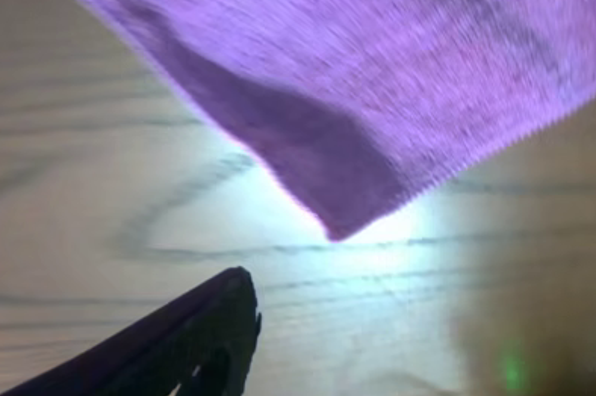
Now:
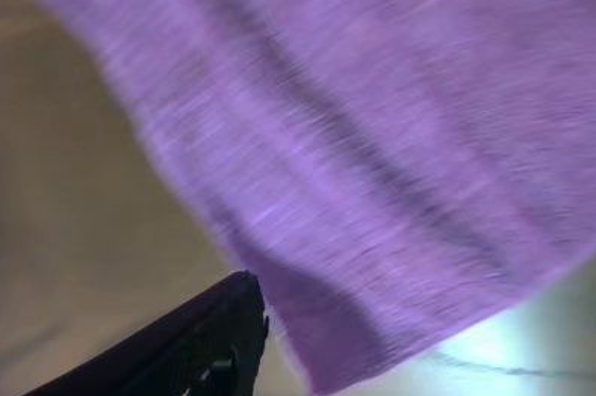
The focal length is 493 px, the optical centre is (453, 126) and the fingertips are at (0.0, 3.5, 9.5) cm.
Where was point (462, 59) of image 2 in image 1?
out of view
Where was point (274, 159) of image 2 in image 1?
out of view
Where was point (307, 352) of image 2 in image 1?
[306, 190]
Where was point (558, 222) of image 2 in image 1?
out of view
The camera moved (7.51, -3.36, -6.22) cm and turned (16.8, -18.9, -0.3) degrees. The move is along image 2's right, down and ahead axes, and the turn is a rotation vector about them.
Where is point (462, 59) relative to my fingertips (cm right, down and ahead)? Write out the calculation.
Match in image 1: out of view, so can't triangulate
Depth by eye ≈ 21.8 cm
Right of the camera = (x - centre x) · depth / focal length = (462 - 453) · 21.8 / 493 = 0.4 cm
Down from the camera = (y - centre y) · depth / focal length = (59 - 126) · 21.8 / 493 = -3.0 cm
Offset = (right, down, depth) - fingertips = (0.4, -3.0, 21.8) - (0.0, 3.5, 9.5) = (0.4, -6.5, 12.3) cm
Between the fingers? no
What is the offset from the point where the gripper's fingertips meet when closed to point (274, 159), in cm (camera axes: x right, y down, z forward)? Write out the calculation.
Match in image 1: out of view, so can't triangulate
Depth by eye ≈ 25.0 cm
Right of the camera = (x - centre x) · depth / focal length = (274 - 453) · 25.0 / 493 = -9.1 cm
Down from the camera = (y - centre y) · depth / focal length = (159 - 126) · 25.0 / 493 = 1.7 cm
Offset = (right, down, depth) - fingertips = (-9.1, 1.7, 25.0) - (0.0, 3.5, 9.5) = (-9.1, -1.8, 15.5) cm
Between the fingers? no
